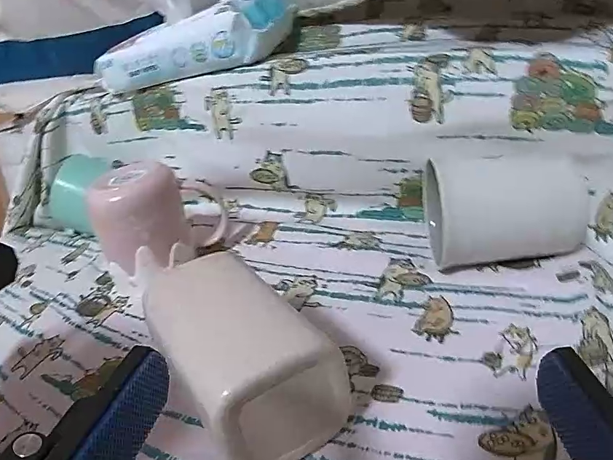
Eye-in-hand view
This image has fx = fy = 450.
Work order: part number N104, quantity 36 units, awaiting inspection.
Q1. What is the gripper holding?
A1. The gripper doesn't appear to be holding anything.

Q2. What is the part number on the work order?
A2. The part number is N104.

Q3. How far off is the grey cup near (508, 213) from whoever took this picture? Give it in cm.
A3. Approx. 28.8 cm

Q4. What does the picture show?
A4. Several cups lie on a white cloth printed with cartoon animals and teal lines, with a plastic wipes-style pack behind them and gripper fingers at the lower edges.

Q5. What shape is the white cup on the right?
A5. Roughly cylindrical

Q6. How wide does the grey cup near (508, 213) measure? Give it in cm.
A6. Approx. 7.2 cm

